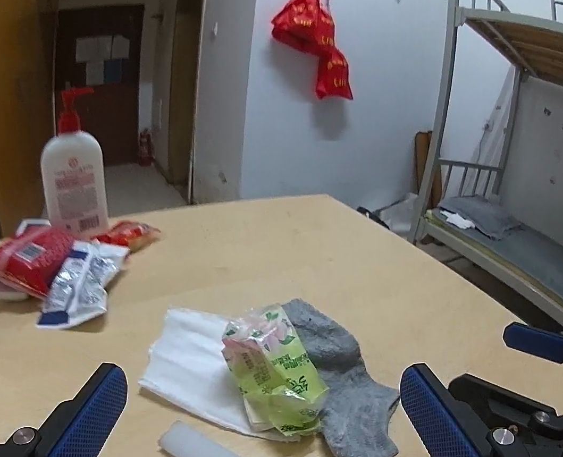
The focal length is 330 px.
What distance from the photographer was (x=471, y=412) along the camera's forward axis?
0.071 meters

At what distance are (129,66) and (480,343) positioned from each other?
414.3 centimetres

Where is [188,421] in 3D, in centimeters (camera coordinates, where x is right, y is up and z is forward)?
(-6.0, -12.5, 18.1)

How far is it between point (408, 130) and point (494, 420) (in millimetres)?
2367

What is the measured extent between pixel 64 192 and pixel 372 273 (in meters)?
0.391

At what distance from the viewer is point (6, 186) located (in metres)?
1.320

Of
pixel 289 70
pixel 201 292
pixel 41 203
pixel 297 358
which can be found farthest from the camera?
pixel 41 203

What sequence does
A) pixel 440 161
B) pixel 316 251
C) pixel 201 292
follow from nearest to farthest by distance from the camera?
pixel 201 292 < pixel 316 251 < pixel 440 161

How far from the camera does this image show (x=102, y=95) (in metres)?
3.234

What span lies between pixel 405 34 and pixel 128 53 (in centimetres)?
303.8

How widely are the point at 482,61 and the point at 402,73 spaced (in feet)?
2.188

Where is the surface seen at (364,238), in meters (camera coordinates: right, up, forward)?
(0.126, -0.013, 0.487)

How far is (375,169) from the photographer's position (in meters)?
2.143

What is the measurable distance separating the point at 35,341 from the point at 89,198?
0.199 meters

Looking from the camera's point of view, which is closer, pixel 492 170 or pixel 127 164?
pixel 492 170

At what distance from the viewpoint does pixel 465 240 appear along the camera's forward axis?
4.326ft

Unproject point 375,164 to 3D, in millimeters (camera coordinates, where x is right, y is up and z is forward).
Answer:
(635, 442, 2130)

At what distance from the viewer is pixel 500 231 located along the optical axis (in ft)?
4.563

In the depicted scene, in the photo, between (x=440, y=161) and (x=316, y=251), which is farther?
(x=440, y=161)

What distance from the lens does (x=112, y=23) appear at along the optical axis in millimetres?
2912

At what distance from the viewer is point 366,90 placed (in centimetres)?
184.2

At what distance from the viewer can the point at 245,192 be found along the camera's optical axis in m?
1.727

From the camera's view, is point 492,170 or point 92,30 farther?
point 92,30
